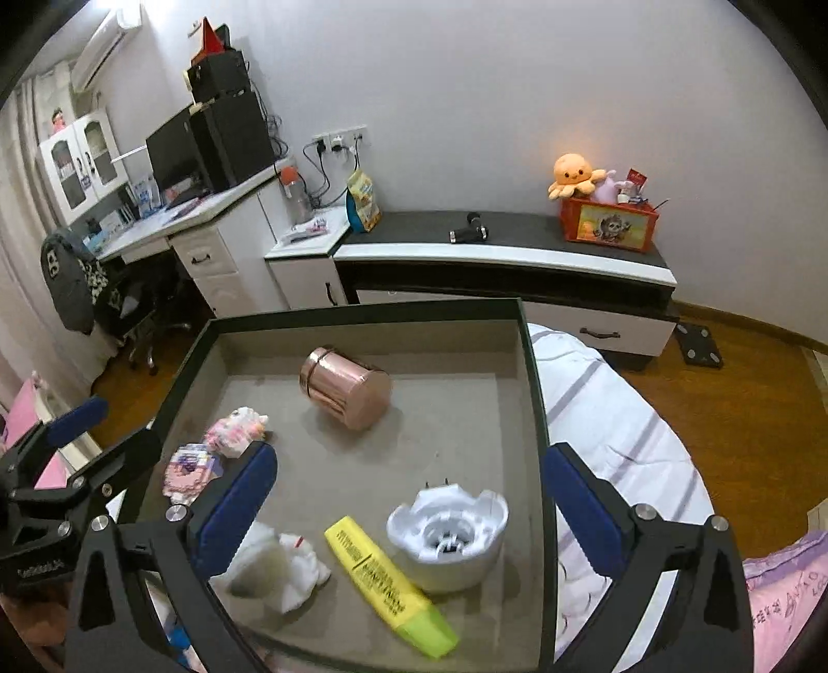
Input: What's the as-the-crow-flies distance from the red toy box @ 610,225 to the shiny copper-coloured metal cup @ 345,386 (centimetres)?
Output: Close to 104cm.
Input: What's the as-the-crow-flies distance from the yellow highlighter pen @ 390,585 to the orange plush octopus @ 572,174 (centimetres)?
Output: Close to 109cm.
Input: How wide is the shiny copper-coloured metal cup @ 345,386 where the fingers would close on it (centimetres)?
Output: Around 4cm across.
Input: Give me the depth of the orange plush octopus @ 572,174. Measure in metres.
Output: Depth: 0.79m.
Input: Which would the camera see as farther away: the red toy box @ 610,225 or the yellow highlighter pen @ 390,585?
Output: The red toy box is farther.
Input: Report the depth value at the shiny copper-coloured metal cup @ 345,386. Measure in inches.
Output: Somewhere near 8in.
